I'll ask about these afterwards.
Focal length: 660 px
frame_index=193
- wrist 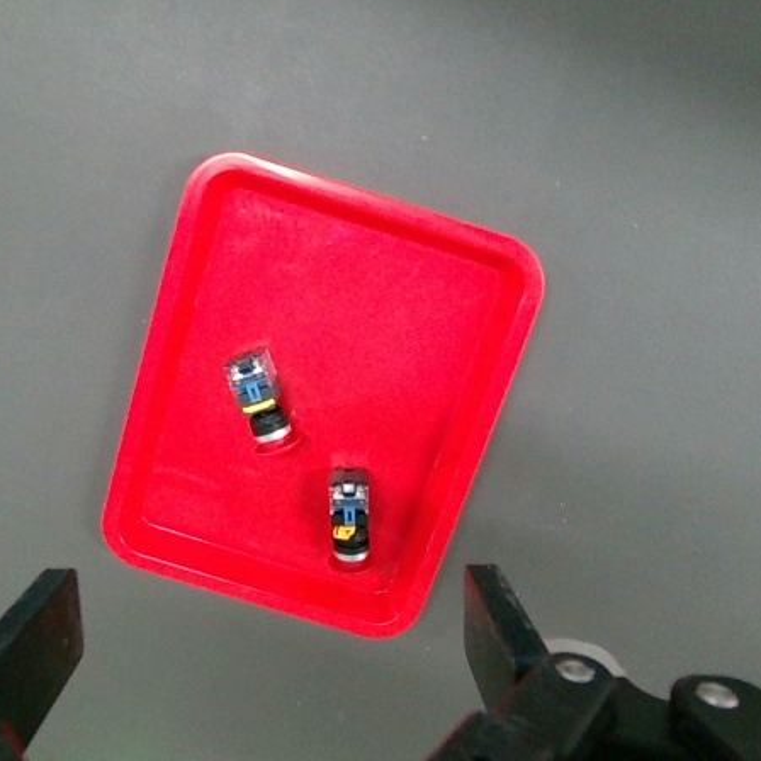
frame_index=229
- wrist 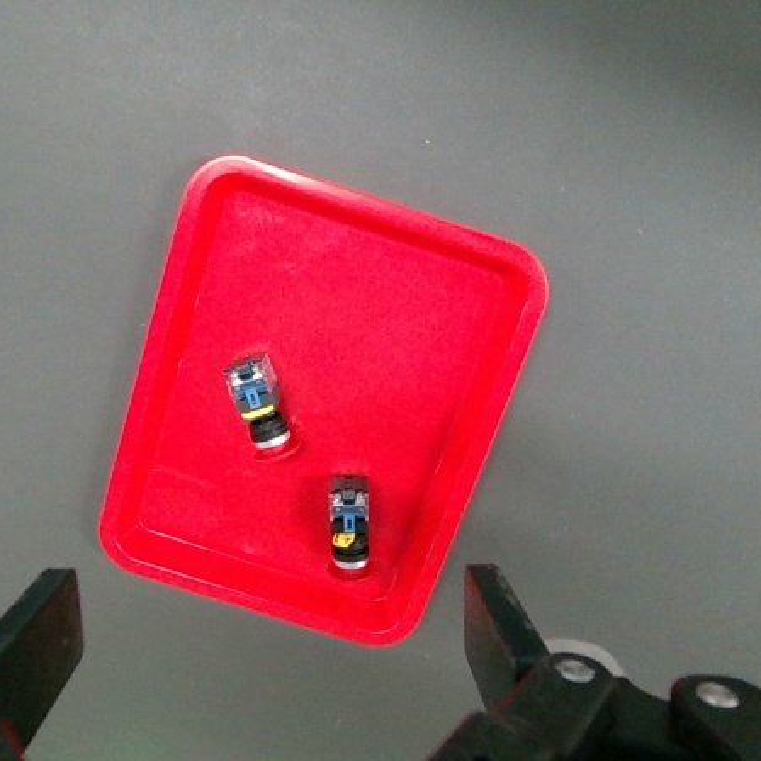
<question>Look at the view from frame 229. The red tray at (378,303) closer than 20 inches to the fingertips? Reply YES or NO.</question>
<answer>YES</answer>
